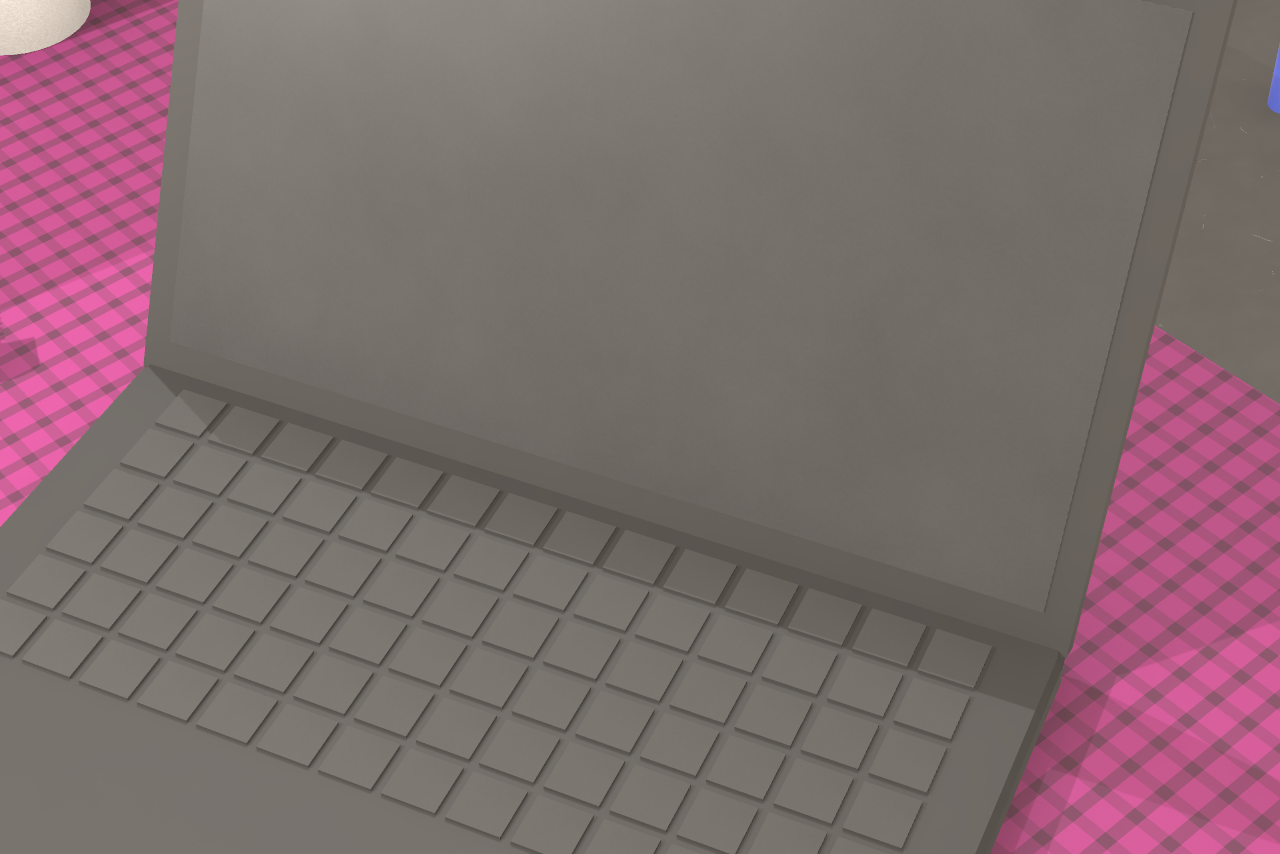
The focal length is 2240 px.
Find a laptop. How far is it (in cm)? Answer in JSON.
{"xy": [603, 427], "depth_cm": 65.1}
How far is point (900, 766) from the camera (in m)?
0.586
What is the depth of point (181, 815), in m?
0.582
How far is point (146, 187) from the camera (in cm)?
79.4
